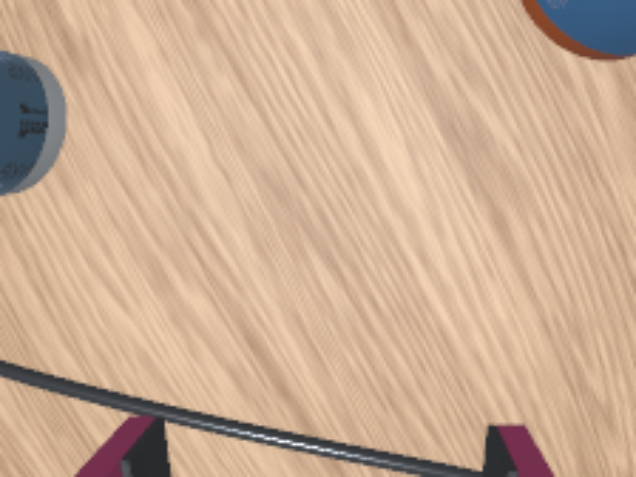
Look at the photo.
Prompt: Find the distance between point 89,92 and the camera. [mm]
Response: 215 millimetres.

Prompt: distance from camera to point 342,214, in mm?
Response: 213 millimetres.

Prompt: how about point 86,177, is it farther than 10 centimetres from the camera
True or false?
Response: True.

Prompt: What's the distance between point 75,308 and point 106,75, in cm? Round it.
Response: 9 centimetres.

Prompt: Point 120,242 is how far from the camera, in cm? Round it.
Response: 22 centimetres.

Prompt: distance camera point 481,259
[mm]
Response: 210 millimetres.

